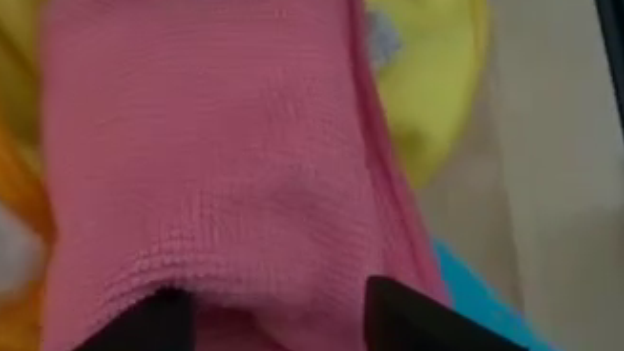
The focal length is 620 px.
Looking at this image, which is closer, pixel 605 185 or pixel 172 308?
pixel 172 308

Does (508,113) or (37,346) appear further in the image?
(508,113)

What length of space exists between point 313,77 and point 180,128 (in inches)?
1.36

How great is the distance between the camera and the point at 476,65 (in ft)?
0.679

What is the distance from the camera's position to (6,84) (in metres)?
0.137

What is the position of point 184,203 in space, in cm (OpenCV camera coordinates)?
(-2.3, 0.5, 10.9)

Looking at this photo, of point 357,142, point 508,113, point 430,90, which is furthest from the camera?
point 508,113

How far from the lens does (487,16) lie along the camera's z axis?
0.230m

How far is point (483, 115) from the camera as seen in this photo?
0.728 feet

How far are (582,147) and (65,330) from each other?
0.197 m

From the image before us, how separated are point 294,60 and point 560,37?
0.147 m

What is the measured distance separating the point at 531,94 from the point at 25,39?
173 millimetres

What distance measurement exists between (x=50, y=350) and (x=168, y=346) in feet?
0.117

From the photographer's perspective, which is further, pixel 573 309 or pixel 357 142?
pixel 573 309

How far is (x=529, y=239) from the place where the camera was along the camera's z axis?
215 millimetres

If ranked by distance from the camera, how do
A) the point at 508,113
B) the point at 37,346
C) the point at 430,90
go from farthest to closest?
1. the point at 508,113
2. the point at 430,90
3. the point at 37,346

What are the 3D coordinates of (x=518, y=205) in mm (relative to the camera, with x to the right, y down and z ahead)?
(68, 10, 217)

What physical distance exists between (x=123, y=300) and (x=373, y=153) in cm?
7.5

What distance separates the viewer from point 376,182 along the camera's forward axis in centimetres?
15.0

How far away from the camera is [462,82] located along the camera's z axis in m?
0.201

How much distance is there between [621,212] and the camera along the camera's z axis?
0.772 ft

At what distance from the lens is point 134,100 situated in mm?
125

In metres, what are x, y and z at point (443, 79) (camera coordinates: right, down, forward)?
(0.039, -0.029, 0.197)
